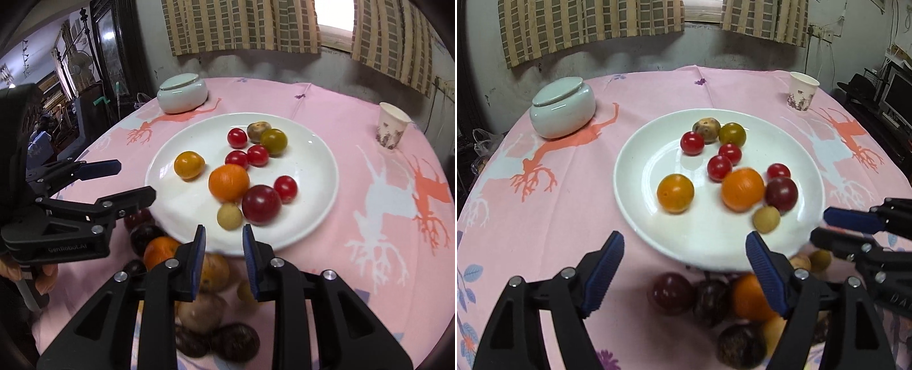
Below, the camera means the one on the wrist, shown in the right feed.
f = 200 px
Of point x=751, y=25 and the yellow-orange fruit at x=675, y=194, the camera is closer to the yellow-orange fruit at x=675, y=194.
The pale lidded ceramic jar at x=562, y=111 lies at roughly 279 mm from the camera.
The nearer to the camera, of the white plate at x=651, y=156 and the dark red plum at x=781, y=194, is the dark red plum.
Straight-line distance, the dark red plum at x=781, y=194 to the pale lidded ceramic jar at x=562, y=111: 348 mm.
